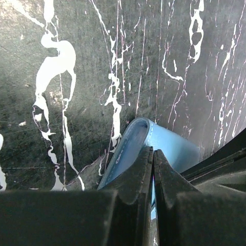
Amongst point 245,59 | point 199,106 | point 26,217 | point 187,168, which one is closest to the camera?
point 26,217

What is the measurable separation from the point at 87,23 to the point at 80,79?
2.7 cm

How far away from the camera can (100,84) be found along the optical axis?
0.415 feet

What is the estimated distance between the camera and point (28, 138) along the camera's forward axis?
108 millimetres

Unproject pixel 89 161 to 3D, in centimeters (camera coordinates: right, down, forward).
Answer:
(-2.0, 2.4, 14.1)

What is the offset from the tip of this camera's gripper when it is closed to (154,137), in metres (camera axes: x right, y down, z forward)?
(0.004, -0.009, 0.010)

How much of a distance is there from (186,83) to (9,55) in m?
0.147

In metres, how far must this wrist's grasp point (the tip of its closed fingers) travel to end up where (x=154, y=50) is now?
0.068

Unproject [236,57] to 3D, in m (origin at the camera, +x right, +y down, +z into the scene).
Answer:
(0.147, -0.085, 0.270)

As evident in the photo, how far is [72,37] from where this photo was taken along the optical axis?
0.346ft

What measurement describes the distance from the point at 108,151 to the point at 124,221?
10.7 cm

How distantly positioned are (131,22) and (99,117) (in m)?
0.057

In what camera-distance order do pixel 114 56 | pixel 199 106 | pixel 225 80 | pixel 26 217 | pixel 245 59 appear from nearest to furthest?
pixel 26 217, pixel 114 56, pixel 199 106, pixel 225 80, pixel 245 59

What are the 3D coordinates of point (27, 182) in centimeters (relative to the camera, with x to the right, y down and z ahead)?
(-4.6, 2.9, 11.5)

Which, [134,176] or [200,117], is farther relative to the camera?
[200,117]

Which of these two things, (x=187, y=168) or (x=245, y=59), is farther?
(x=245, y=59)

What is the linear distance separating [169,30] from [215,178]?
0.372 ft

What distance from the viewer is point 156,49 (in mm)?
151

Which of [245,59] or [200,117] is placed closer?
[200,117]

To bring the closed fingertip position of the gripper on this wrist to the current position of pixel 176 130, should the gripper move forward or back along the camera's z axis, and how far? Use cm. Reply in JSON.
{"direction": "forward", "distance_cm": 6.5}

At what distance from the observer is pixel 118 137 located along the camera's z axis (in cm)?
15.3

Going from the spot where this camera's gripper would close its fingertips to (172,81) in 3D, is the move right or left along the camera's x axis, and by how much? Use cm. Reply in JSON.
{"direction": "right", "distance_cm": 2.1}

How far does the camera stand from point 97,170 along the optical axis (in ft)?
0.490

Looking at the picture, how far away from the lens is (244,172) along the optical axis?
15.3 centimetres

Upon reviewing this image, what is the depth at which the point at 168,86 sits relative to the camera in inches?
6.91

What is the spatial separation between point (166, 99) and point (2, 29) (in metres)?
0.124

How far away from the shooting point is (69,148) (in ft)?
0.414
